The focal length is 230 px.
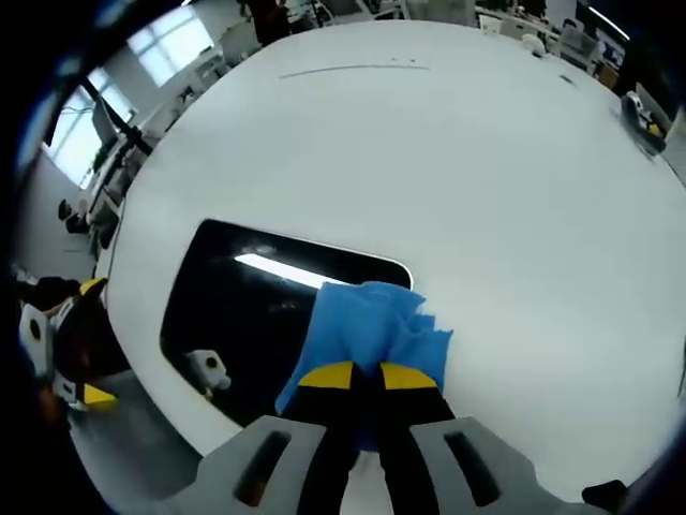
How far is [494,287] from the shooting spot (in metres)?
0.136

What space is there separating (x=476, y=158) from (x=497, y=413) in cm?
21.3

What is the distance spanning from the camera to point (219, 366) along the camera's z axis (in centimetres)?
14.7

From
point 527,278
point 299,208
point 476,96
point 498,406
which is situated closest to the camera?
point 498,406

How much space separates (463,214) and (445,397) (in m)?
0.133

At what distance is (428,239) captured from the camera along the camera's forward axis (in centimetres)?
15.7

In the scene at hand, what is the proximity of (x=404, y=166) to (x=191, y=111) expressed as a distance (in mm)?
716

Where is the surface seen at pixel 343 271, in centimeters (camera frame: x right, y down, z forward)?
(-0.9, 0.7, 15.4)

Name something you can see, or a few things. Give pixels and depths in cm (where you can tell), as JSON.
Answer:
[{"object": "mirror", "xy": [241, 306]}, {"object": "blue cloth", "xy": [371, 327], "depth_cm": 10.9}]

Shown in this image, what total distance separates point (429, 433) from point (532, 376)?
119 millimetres

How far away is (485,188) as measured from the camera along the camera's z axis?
0.162m

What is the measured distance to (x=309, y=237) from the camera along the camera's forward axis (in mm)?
176

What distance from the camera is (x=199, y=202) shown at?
0.753 ft

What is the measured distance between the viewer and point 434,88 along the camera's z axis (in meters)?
0.227

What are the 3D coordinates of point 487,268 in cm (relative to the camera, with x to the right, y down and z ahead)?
(9.3, 0.5, 14.1)

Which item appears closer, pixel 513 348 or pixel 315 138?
pixel 513 348

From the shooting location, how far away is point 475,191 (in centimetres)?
16.3

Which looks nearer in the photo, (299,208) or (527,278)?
(527,278)
